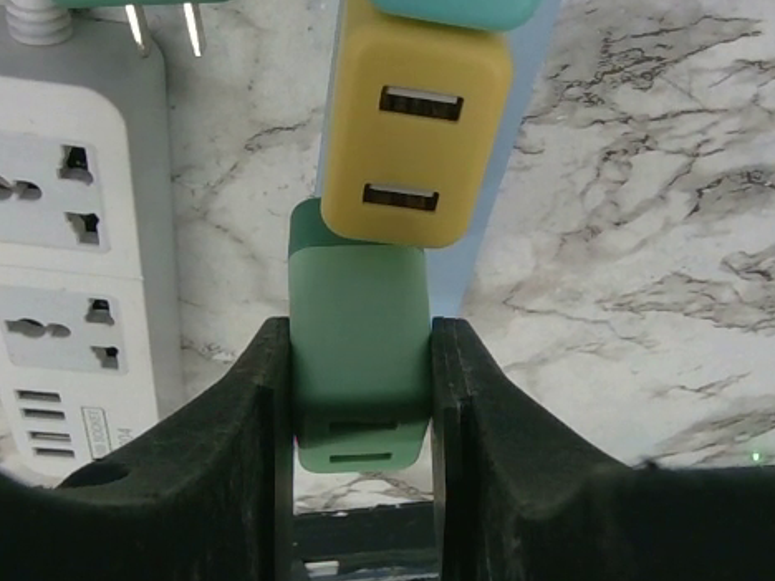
**Question:** narrower than 1 centimeter, the yellow adapter? Reply YES or NO.
**Answer:** NO

